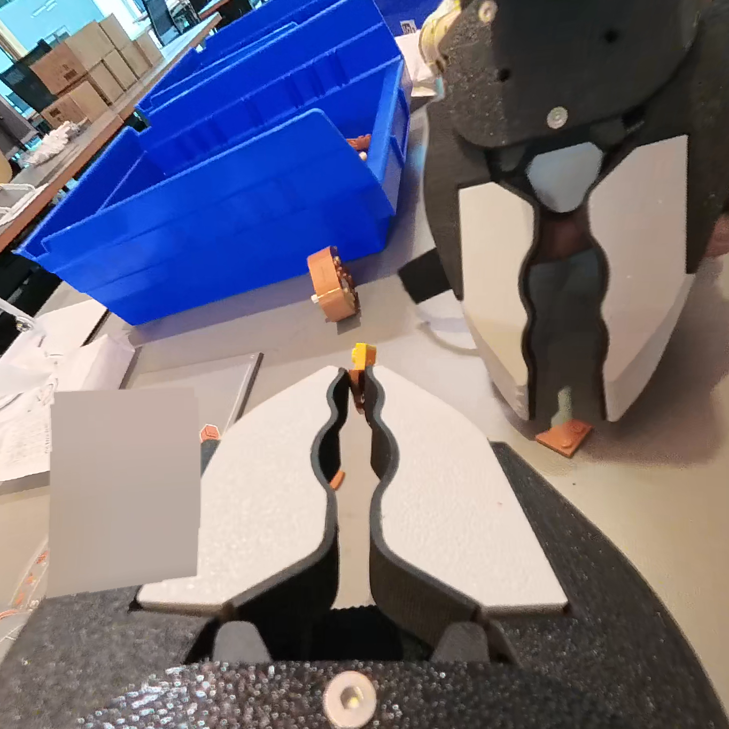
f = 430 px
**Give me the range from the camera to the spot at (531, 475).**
I'd say 8.5 centimetres.

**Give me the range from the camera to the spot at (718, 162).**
I'd say 13.5 centimetres.

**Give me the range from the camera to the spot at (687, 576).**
I'd say 13.3 centimetres.

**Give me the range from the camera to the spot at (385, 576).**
I'd say 6.7 centimetres.

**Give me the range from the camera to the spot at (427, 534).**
I'd say 7.1 centimetres.

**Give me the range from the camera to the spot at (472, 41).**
I'd say 15.7 centimetres.

